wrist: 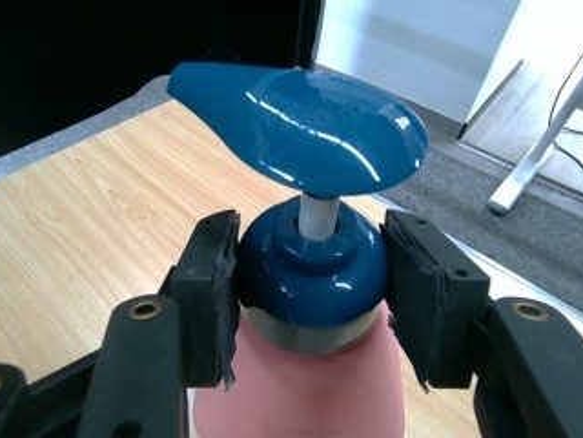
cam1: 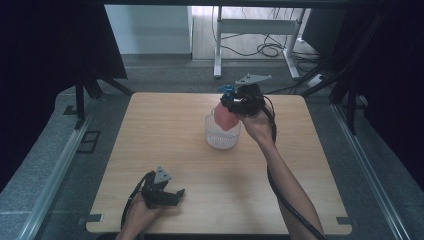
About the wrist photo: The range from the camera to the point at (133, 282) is 36.2cm.
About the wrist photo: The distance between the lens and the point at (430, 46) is 148.4cm.
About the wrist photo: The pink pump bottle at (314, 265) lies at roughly 7.4cm from the camera.
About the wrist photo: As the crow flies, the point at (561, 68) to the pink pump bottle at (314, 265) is 253.9cm.
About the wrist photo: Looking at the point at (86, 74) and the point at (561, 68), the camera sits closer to the point at (86, 74).
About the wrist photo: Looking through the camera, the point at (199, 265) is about 7.3cm away.
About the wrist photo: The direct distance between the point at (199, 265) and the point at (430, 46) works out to 164.2cm.
